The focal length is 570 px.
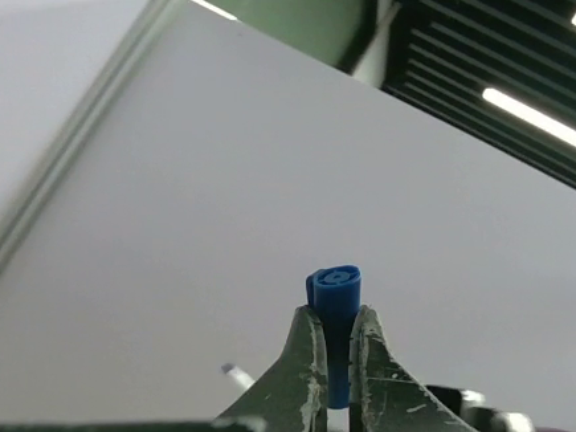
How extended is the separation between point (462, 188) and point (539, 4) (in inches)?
65.42

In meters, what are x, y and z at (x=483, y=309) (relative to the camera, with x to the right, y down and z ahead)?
(0.289, 0.137, 0.813)

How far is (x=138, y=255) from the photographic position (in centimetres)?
90.5

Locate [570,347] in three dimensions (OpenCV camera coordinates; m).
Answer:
(0.409, 0.190, 0.783)

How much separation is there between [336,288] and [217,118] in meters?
0.827

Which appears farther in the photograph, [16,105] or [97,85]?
[97,85]

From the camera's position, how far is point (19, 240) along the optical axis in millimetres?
936

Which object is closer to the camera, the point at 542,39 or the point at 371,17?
the point at 542,39

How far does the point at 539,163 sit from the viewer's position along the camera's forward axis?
3240mm

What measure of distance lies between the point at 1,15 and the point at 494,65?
7.990 ft

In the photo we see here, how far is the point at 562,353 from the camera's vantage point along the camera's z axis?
784 millimetres

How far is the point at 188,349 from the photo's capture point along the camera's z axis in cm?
86.3

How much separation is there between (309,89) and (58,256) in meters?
0.471

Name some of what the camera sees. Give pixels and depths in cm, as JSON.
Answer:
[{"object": "blue cap", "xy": [335, 293], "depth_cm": 13.5}]

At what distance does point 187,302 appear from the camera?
878mm

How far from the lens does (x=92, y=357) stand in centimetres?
88.1

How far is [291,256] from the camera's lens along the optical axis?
2.857 feet

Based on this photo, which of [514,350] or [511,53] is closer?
[514,350]
